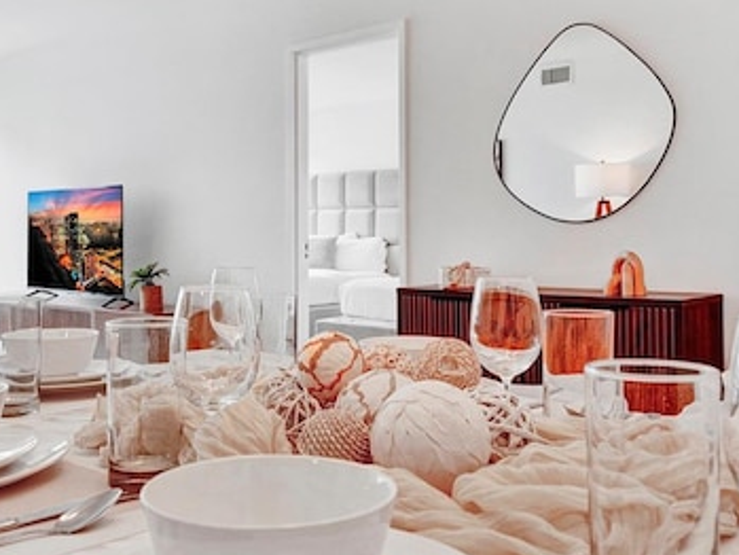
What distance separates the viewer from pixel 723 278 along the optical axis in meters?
3.02

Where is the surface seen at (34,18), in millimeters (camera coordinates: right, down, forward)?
(-2138, -1657, 5392)

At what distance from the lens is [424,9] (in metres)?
3.82

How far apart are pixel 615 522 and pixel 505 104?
3.16m

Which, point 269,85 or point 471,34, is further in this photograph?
point 269,85

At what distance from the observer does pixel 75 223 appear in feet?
18.4

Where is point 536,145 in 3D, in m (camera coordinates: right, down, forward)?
(0.66, -0.53, 3.46)

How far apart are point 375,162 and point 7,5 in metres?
3.84

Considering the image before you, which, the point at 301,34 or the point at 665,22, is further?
the point at 301,34

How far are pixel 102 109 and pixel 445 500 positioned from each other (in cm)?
540

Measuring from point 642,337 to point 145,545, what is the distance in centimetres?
245

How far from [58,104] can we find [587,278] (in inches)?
166

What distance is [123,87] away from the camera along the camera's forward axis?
215 inches

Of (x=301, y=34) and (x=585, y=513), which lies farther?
(x=301, y=34)

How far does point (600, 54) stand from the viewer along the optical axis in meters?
3.29

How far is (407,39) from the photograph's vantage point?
12.7 ft

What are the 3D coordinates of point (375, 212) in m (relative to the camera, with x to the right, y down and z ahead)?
(0.06, -0.61, 8.07)

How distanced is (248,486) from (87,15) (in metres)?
5.34

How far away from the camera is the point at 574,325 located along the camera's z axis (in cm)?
108

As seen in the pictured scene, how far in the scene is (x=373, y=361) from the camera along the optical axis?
102 centimetres

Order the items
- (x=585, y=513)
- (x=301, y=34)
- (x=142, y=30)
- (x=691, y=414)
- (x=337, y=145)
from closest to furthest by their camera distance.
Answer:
(x=691, y=414) → (x=585, y=513) → (x=301, y=34) → (x=142, y=30) → (x=337, y=145)

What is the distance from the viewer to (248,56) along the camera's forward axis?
15.2ft

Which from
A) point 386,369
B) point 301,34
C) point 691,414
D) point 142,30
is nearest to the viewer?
point 691,414
